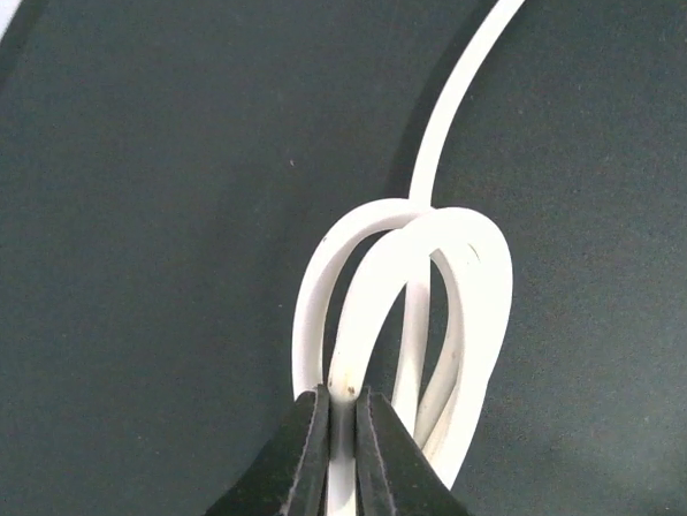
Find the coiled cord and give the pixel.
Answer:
(367, 291)

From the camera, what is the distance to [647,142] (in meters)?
0.147

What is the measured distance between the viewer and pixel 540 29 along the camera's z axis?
157 mm

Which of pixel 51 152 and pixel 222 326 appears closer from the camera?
pixel 222 326

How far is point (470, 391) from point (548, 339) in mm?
59

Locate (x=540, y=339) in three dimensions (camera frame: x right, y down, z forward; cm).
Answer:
(6.5, 2.7, 14.8)

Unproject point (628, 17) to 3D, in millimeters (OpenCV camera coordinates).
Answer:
(96, -81, 152)

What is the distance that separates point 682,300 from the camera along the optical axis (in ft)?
0.463

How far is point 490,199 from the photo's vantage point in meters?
0.155

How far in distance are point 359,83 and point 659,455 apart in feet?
0.520

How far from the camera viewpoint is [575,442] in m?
0.143

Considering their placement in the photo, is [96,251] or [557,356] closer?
[557,356]

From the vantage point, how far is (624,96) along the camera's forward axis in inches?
5.90

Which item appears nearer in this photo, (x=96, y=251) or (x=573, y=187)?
(x=573, y=187)

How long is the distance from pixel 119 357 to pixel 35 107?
11.8 centimetres

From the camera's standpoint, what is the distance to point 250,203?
0.172 m

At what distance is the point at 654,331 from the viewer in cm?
14.2
